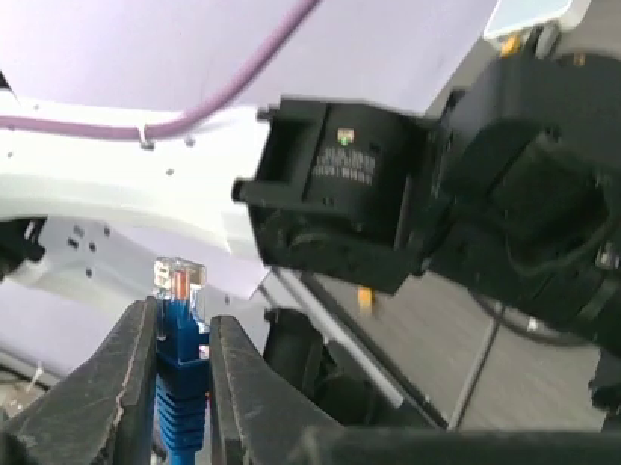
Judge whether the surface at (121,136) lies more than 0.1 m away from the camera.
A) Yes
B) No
A
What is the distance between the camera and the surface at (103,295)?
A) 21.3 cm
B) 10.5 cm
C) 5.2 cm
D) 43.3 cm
D
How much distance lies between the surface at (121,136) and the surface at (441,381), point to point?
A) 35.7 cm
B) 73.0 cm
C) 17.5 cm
A
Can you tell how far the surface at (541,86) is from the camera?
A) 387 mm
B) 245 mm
B
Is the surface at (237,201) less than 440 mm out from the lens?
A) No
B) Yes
B
